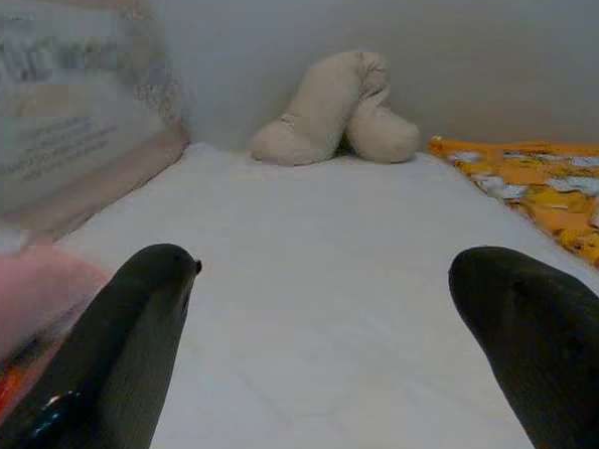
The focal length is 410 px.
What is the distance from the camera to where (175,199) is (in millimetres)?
847

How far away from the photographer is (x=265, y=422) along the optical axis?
341 mm

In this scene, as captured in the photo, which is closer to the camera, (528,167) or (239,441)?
(239,441)

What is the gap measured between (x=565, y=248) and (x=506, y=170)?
1.438 ft

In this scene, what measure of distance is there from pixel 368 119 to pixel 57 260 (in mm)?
885

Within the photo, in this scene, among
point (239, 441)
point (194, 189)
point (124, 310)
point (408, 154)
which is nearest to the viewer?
point (124, 310)

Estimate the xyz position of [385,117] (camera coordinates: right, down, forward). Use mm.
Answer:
(232, -291, 1120)

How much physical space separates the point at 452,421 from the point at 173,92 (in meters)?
1.208

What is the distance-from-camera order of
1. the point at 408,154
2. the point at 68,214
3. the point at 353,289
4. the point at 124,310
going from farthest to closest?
1. the point at 408,154
2. the point at 68,214
3. the point at 353,289
4. the point at 124,310

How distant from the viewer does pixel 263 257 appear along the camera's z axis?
615 mm

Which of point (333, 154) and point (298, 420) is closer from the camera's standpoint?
point (298, 420)

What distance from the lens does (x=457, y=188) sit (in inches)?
36.26

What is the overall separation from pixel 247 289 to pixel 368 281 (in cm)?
16.5

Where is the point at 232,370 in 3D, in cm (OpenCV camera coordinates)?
(-6.5, 14.2, 39.3)

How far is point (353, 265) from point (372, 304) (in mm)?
102

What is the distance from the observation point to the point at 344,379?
389mm

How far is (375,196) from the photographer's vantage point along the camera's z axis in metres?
0.871

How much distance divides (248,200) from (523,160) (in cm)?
78.5

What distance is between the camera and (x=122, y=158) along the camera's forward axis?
3.081 feet

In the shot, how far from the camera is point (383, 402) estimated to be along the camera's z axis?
1.197ft

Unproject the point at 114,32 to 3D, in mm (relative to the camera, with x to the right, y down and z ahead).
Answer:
(-462, -477, 1012)

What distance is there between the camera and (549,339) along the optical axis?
0.069m

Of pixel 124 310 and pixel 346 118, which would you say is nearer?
pixel 124 310
